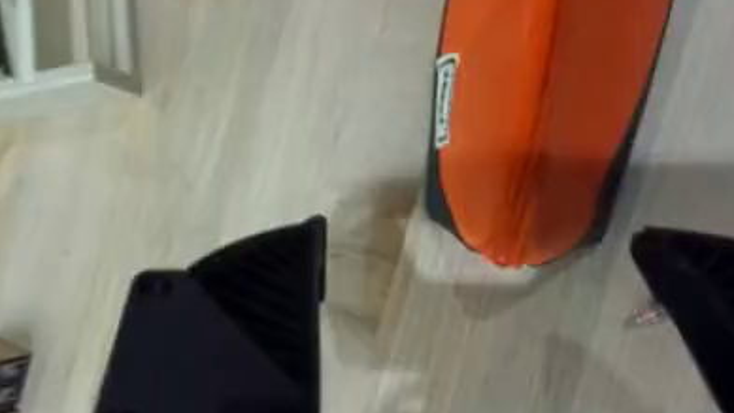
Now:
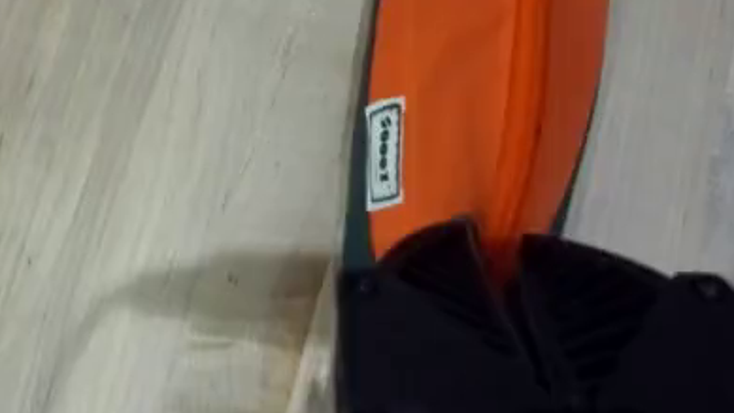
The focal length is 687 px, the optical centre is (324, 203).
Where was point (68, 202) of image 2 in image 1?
[216, 141]
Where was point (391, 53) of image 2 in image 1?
[458, 11]
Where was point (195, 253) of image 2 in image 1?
[312, 181]
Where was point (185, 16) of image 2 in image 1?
out of view
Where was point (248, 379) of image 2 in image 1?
[354, 283]
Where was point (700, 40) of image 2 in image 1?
out of view
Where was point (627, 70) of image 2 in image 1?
[712, 3]
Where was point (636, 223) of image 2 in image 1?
[711, 152]
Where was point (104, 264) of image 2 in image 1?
[244, 190]
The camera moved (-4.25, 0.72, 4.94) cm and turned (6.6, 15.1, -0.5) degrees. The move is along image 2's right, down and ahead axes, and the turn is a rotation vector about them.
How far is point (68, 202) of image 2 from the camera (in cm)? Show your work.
Match in image 1: (216, 141)
Lens distortion: small
Without the rotation = (216, 141) rotated by (-6.6, -15.1, 0.5) degrees = (19, 217)
Disparity in x = 19 − 68 = -49 px
Pixels from centre = 19 − 324 = -305 px
Depth = (focal length × move right − pixels from centre × move ahead) / disparity = (687 × (-4.25) − (-305) × 4.94) / (-49) = (-2919.75 − (-1506.7)) / (-49) = -1413.05 / (-49) = 28.8 cm
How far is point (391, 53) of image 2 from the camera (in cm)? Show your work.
Match in image 1: (458, 11)
Lens distortion: small
Without the rotation = (458, 11) rotated by (-6.6, -15.1, 0.5) degrees = (275, 97)
Disparity in x = 275 − 391 = -116 px
Pixels from centre = 275 − 324 = -49 px
Depth = (focal length × move right − pixels from centre × move ahead) / disparity = (687 × (-4.25) − (-49) × 4.94) / (-116) = (-2919.75 − (-242.06)) / (-116) = -2677.69 / (-116) = 23.1 cm
